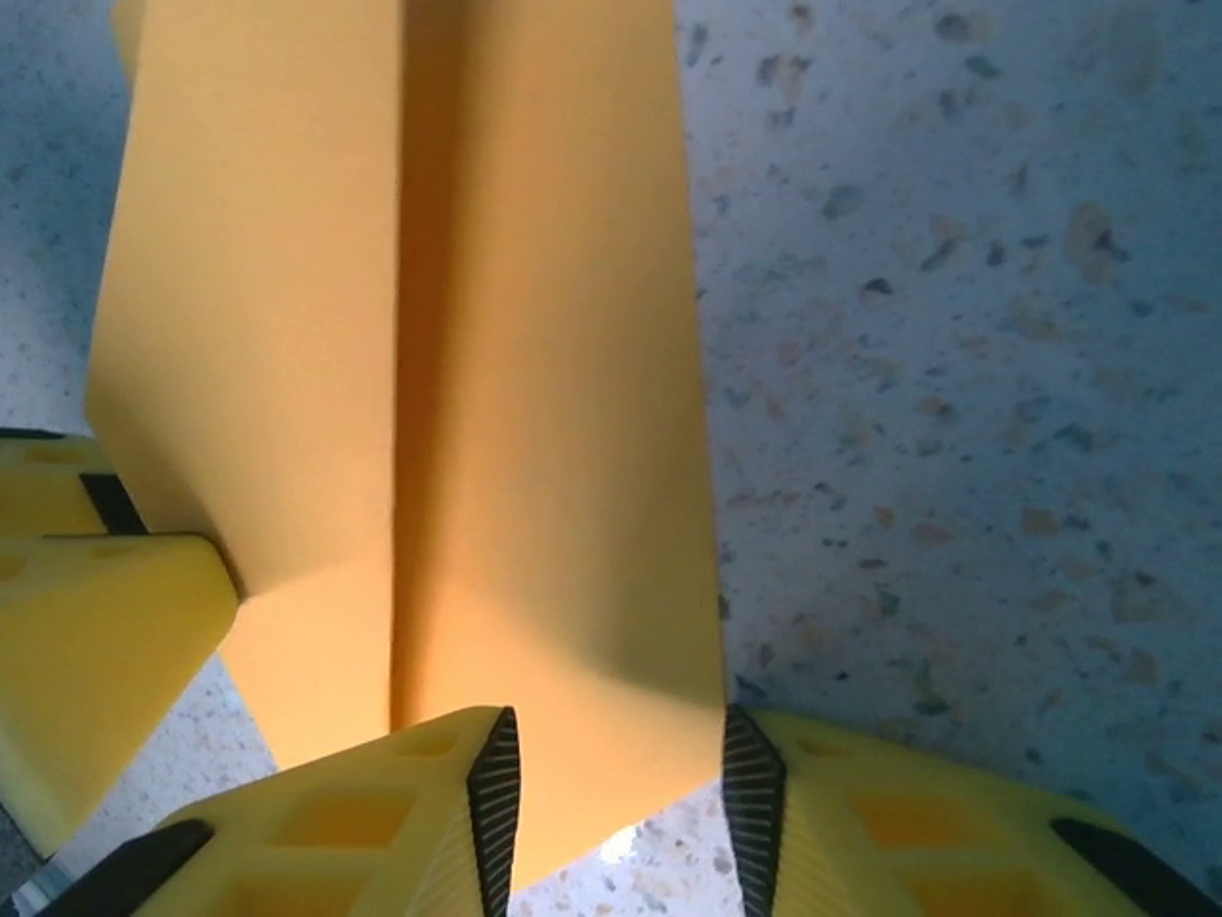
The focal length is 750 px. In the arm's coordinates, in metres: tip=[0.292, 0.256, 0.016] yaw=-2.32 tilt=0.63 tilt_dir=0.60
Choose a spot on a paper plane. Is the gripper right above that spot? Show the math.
Paper plane: at (499, 342)
Spot straight below the gripper: (658, 711)
Error right in the picture: about -0.022 m
Error up in the picture: about 0.048 m
Picture right, in the arm's axes = (cos(yaw), sin(yaw)) = (cos(-2.32), sin(-2.32)) = (-0.681, -0.732)
Picture up, in the arm's axes = (-sin(yaw), cos(yaw)) = (0.732, -0.681)
Move = error right * picture right + error up * picture up = -0.022 * (-0.681, -0.732) + 0.048 * (0.732, -0.681) = (0.050, -0.017) m
Goal = tip + move = (0.292, 0.256) + (0.050, -0.017) = (0.342, 0.239) m
Length of the move = sqrt(0.050^2 + (-0.017)^2) = 0.053 m
Lined up (within 0.02 m)? 0.053 >= 0.02, so no
